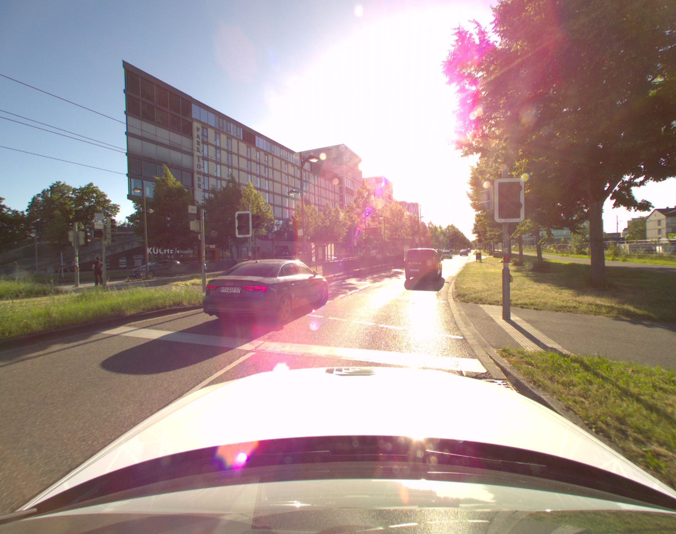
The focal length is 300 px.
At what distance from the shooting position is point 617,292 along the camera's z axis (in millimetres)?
9398

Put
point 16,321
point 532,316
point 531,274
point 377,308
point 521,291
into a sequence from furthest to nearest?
point 531,274, point 521,291, point 377,308, point 532,316, point 16,321

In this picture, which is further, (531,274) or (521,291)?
(531,274)

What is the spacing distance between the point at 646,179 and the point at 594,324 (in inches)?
283

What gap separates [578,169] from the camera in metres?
10.2

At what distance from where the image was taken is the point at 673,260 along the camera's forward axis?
23.3m

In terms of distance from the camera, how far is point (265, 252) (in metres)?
69.5

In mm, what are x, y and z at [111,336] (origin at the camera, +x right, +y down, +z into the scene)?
(-4147, 1244, 5708)

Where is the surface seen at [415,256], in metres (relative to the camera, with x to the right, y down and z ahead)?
(4.13, -0.57, 15.88)

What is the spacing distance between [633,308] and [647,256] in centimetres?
2928

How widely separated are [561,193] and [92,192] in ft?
265

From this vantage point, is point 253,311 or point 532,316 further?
point 532,316

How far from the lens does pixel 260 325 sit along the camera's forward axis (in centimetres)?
618

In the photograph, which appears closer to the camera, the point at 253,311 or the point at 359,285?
the point at 253,311

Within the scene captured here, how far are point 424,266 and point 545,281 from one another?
540cm

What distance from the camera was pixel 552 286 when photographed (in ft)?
37.6

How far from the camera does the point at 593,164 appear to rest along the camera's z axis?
10135 mm

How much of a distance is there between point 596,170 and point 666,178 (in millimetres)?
1901

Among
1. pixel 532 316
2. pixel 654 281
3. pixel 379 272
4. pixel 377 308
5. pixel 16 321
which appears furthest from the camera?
pixel 379 272

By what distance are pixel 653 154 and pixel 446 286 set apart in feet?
26.3

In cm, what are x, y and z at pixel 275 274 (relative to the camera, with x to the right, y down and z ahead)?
(-141, 16, 689)

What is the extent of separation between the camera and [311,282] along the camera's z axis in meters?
8.32

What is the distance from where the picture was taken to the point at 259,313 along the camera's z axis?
593 cm
